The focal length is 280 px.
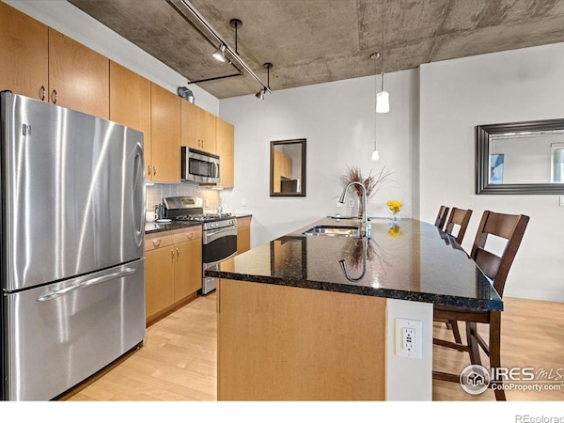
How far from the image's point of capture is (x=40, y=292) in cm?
146

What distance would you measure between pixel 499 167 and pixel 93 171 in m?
4.12

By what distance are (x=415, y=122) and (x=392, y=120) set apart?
11.5 inches

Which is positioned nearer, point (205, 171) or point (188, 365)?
point (188, 365)

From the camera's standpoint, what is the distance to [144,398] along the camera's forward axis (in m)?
1.61

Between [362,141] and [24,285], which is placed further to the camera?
[362,141]

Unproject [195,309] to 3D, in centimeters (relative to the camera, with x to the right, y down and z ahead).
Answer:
(-92, 105, 294)

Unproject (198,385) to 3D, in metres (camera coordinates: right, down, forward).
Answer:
(-0.53, 1.10, 1.73)

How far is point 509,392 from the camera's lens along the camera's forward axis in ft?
5.74

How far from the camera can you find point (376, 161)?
3872mm

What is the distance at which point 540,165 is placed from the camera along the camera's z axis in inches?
128

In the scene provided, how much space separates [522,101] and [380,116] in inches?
59.8

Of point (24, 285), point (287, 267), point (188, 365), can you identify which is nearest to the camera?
point (287, 267)

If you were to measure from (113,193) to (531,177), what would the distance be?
4269 millimetres

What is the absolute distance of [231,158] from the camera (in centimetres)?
446

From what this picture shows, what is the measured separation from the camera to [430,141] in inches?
139

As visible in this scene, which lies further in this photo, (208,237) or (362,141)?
(362,141)

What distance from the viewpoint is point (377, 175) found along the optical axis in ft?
12.7

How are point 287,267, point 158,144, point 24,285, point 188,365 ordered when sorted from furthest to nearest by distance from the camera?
point 158,144, point 188,365, point 24,285, point 287,267

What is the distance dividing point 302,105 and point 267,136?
2.30ft

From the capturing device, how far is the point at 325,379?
3.10 ft

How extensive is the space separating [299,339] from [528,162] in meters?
3.76

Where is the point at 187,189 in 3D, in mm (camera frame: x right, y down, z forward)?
(-1330, -310, 3855)
